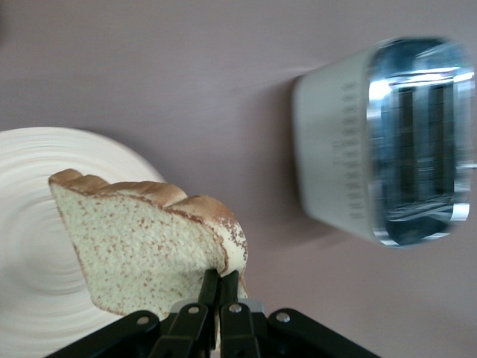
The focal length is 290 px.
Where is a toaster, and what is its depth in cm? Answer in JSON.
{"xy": [387, 141], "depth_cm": 32.0}
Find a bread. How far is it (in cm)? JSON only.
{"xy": [145, 247], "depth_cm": 15.9}
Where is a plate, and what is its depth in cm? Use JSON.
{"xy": [36, 247], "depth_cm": 37.2}
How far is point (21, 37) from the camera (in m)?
0.344
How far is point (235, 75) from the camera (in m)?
0.434
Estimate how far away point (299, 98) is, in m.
0.445
